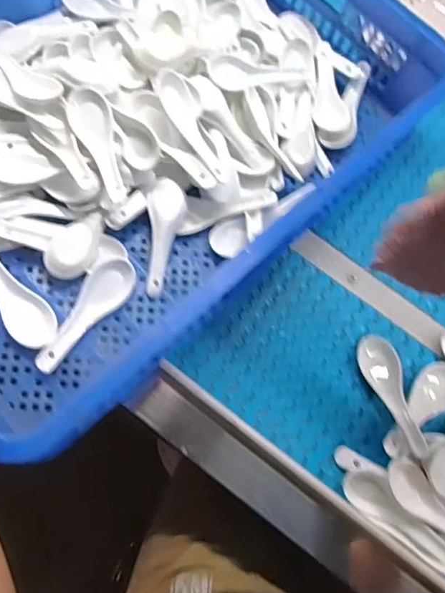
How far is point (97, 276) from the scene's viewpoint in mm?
462

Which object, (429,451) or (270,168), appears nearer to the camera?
(429,451)

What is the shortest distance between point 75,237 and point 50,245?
2.4cm

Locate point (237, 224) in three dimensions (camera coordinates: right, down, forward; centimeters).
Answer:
(1.4, -7.4, 51.3)

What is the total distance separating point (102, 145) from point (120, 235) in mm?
91

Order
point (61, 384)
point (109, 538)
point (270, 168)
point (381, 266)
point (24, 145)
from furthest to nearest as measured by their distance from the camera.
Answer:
point (109, 538) > point (270, 168) > point (24, 145) > point (61, 384) > point (381, 266)

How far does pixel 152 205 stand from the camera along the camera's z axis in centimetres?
49.4

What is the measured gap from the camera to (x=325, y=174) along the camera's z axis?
57.3 cm

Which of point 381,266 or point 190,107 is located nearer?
point 381,266

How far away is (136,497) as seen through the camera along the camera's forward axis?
4.241 ft

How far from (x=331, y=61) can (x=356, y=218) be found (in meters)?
0.188

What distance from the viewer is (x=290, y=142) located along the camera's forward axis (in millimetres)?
558

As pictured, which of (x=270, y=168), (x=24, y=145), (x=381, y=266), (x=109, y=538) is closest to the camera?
(x=381, y=266)

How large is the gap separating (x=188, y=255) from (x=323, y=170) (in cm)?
18.8

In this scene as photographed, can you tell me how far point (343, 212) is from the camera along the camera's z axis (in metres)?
0.589

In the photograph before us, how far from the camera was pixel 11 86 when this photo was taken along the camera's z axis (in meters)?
0.479

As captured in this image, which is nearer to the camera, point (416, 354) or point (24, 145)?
point (24, 145)

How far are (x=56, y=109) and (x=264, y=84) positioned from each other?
0.232 meters

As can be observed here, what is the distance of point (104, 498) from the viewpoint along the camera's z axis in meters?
1.293

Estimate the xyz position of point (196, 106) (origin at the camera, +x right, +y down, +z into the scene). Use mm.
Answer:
(-28, -195, 513)

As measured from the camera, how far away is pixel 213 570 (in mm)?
526

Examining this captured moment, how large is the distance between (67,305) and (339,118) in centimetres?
37.0

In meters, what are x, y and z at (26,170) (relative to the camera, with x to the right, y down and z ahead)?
(-0.189, -0.122, 0.468)
